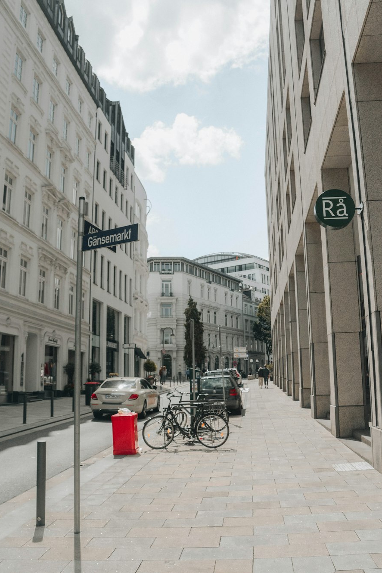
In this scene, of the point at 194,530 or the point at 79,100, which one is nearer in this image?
the point at 194,530

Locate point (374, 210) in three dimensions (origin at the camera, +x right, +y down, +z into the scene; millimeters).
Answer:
(2899, -1197, 7980)

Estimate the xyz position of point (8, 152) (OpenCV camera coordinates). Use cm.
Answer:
(-906, -665, 2504)

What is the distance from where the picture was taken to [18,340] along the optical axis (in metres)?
25.4

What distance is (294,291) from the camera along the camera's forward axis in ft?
76.6

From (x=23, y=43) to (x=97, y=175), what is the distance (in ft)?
49.0

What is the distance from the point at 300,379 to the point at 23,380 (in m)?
14.6

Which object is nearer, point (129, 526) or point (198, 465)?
point (129, 526)

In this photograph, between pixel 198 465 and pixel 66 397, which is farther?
pixel 66 397

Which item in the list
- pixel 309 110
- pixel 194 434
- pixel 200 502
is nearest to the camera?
pixel 200 502

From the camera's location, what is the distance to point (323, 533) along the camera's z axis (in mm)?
4918

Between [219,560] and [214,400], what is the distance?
7245 millimetres

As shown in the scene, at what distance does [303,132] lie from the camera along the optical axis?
15.8m

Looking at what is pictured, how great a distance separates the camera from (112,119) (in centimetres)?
4786

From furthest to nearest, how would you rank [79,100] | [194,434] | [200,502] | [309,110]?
[79,100] > [309,110] > [194,434] > [200,502]

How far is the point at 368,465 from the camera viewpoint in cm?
802

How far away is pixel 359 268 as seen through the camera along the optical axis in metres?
11.6

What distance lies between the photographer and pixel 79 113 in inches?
1482

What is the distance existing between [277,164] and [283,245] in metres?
4.69

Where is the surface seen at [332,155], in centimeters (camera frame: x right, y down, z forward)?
(330, -305, 1177)

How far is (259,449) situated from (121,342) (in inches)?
1462

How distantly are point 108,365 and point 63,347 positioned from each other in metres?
11.0

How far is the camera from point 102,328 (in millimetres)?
41158
